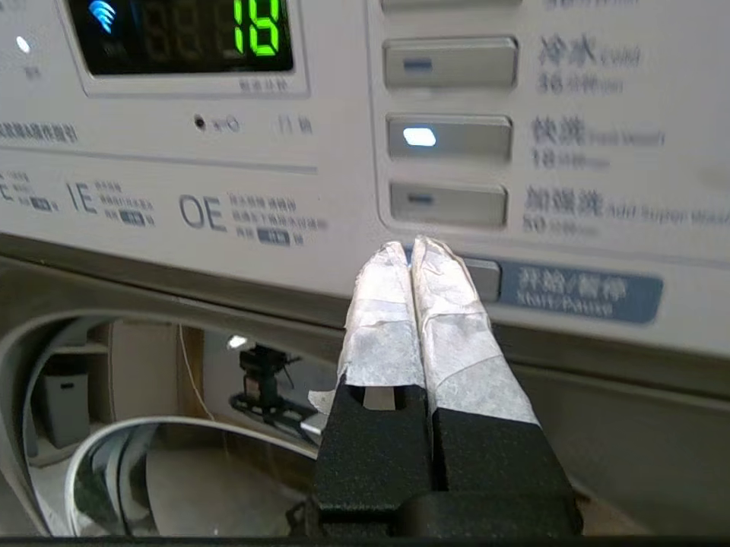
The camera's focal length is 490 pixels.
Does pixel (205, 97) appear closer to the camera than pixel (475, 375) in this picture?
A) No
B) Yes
A)

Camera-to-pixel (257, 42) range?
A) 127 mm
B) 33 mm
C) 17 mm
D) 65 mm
A)

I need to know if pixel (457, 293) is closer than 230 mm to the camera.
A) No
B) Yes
B)

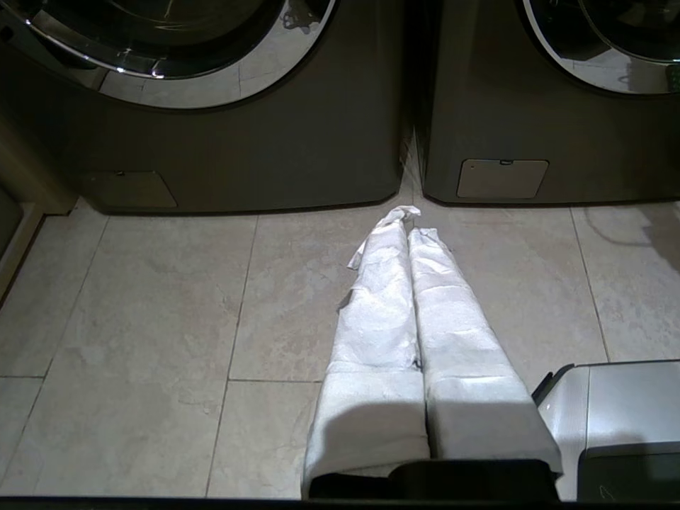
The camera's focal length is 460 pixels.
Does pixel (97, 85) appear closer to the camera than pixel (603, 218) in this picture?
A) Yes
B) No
A)

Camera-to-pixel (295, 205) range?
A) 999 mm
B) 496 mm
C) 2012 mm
A)

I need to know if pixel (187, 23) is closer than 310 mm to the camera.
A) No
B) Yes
A)

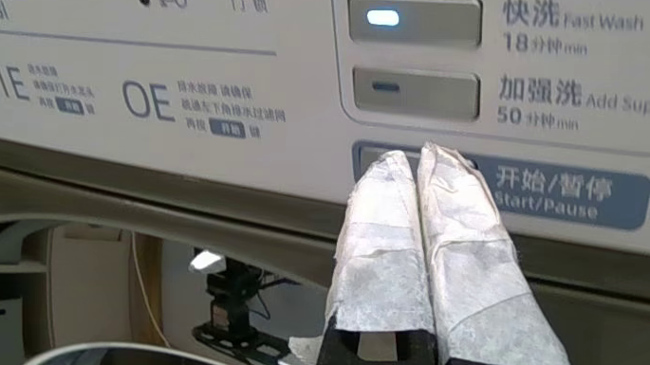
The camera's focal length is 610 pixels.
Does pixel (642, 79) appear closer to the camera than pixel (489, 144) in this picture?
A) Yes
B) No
A)

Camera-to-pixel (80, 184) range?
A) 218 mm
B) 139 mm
A)

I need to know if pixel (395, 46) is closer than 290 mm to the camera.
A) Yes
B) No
A)

